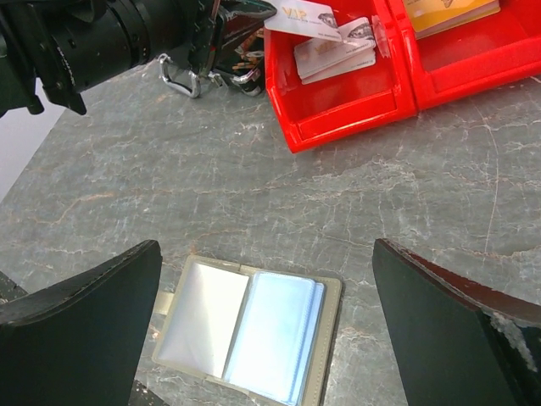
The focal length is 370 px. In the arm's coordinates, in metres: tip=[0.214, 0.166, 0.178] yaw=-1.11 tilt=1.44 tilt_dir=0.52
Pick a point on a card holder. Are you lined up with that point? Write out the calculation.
Card holder: pixel (294, 389)
Going straight down, the gripper lands at: (365, 330)
Gap right in the picture ≈ -0.057 m
Gap up in the picture ≈ -0.040 m
Picture right, in the arm's axes = (cos(yaw), sin(yaw)) = (cos(-1.11), sin(-1.11)) = (0.445, -0.896)
Picture up, in the arm's axes = (-sin(yaw), cos(yaw)) = (0.896, 0.445)
Move = gap right × picture right + gap up × picture up = -0.057 × (0.445, -0.896) + (-0.040) × (0.896, 0.445) = (-0.061, 0.033) m
Target = tip + move = (0.214, 0.166) + (-0.061, 0.033) = (0.153, 0.199) m
Length of the move = √((-0.061)² + 0.033²) = 0.069 m
Lined up (within 0.02 m)? 0.069 ≥ 0.02, so no
